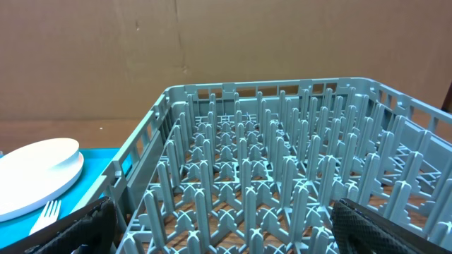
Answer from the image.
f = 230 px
Input: Distance the end effector must still advance to come level with the fork seen at [47, 218], in meters?
Output: Roughly 0.163 m
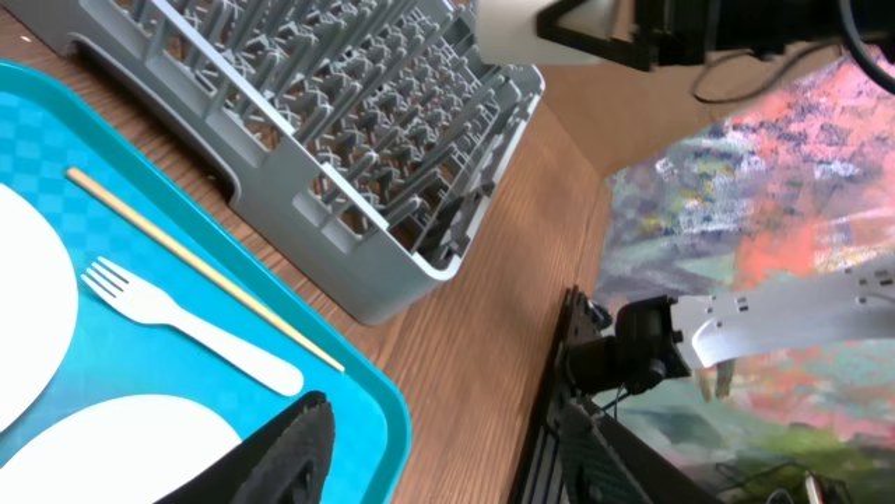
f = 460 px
Input: Distance the end effector must still advance to come level with the fork handle seen at [253, 359], in meters?
Output: Roughly 0.193 m
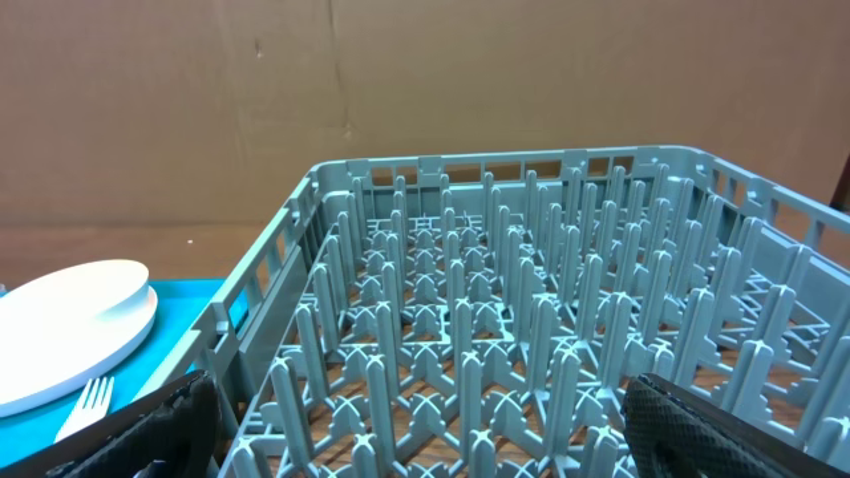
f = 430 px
Input: Distance the end effector must still advance to come level with the fork seen at [89, 410], in meters?
Output: Roughly 0.163 m
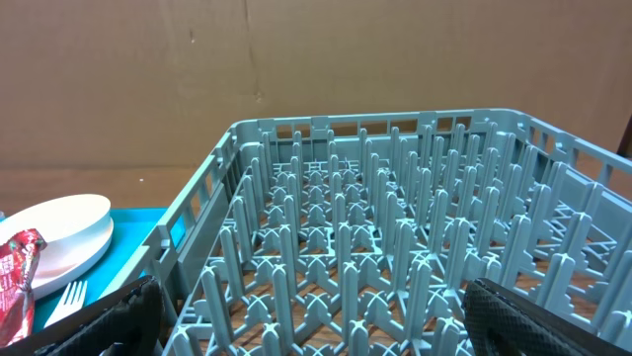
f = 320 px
Input: Distance the end effector must still advance to come level with the fork seen at [73, 297], in meters?
Output: Roughly 0.174 m
